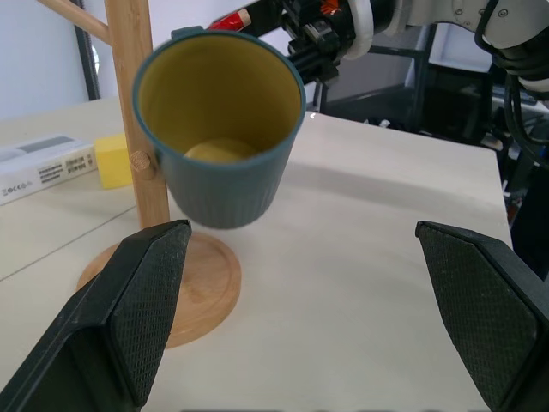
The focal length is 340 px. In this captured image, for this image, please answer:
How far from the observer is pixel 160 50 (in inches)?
6.64

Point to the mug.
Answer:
[227,184]

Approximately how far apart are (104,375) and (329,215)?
34.2cm

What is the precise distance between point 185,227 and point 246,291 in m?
0.195

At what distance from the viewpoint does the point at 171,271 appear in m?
0.086

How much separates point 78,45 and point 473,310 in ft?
3.487

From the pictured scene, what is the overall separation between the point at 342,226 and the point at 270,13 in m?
0.219

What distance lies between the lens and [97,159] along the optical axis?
15.44 inches

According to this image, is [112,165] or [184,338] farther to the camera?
[112,165]

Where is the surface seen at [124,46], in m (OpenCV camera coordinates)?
(-0.078, -0.084, 0.175)

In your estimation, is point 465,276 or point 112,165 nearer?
point 465,276

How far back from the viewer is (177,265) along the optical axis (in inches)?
3.59

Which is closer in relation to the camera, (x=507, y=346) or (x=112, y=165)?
(x=507, y=346)

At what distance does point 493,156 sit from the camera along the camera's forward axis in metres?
0.625

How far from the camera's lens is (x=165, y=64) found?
17.5cm

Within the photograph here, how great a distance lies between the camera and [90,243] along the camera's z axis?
12.72 inches

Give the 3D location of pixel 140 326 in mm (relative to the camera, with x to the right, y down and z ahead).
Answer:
(-27, 24, 67)

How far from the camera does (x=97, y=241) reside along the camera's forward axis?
1.066 feet
